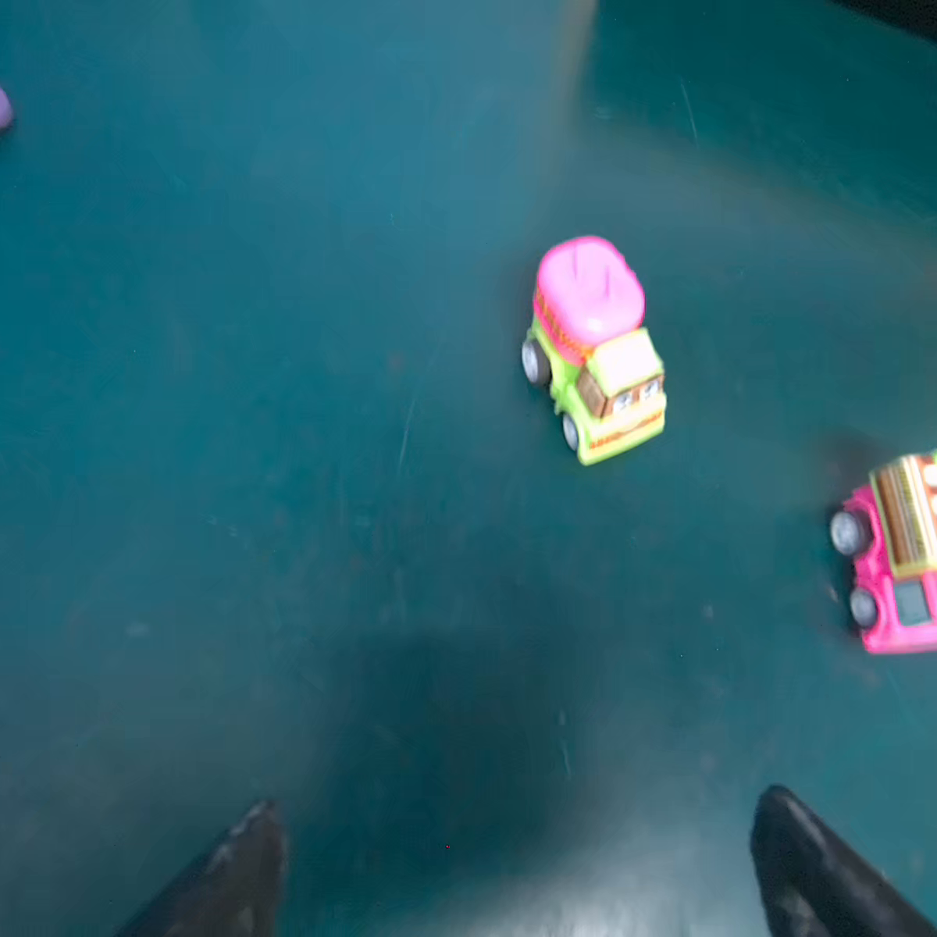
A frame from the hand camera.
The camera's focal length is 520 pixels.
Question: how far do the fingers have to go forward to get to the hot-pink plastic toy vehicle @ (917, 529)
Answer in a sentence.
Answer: Along where the gripper points, the separation between its tips and the hot-pink plastic toy vehicle @ (917, 529) is 2.5 in.

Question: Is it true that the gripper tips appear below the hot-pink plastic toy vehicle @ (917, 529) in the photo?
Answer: Yes.

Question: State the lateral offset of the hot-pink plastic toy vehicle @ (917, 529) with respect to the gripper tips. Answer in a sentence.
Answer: The left/right displacement of the hot-pink plastic toy vehicle @ (917, 529) relative to the tool tip is 4.4 in to the right.

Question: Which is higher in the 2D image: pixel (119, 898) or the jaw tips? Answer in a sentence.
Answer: In the 2D image, the jaw tips appear higher than pixel (119, 898).

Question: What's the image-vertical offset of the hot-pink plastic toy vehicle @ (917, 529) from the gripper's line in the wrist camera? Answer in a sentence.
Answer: Seen from the wrist camera, the hot-pink plastic toy vehicle @ (917, 529) sits off the gripper axis vertically, at 0.8 in up.

